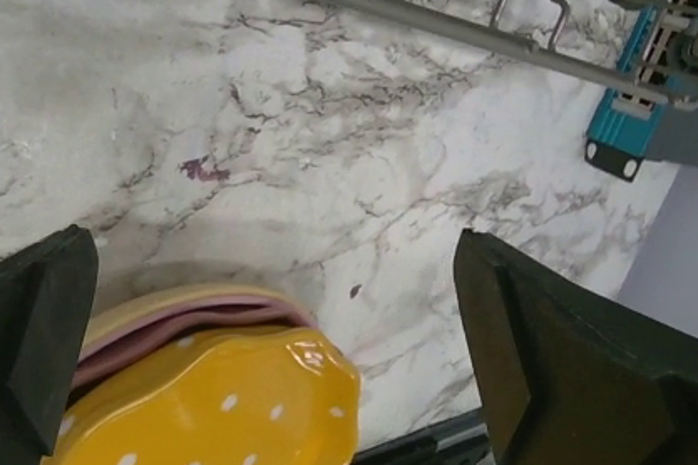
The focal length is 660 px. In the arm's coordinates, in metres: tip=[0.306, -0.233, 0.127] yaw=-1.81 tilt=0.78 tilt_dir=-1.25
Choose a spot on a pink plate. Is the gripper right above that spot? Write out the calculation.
Pink plate: at (181, 315)
Going straight down, the gripper lands at: (76, 100)
Offset right in the image ≈ 0.014 m
Offset up in the image ≈ -0.082 m
Image right, in the arm's axes = (cos(yaw), sin(yaw)) = (cos(-1.81), sin(-1.81)) = (-0.237, -0.972)
Image up, in the arm's axes = (-sin(yaw), cos(yaw)) = (0.972, -0.237)
Move = offset right × image right + offset up × image up = 0.014 × (-0.237, -0.972) + (-0.082) × (0.972, -0.237) = (-0.083, 0.006) m
Goal = tip + move = (0.306, -0.233) + (-0.083, 0.006) = (0.223, -0.227) m
Length of the move = √((-0.083)² + 0.006²) = 0.083 m
Lined up (within 0.02 m)? 0.083 ≥ 0.02, so no
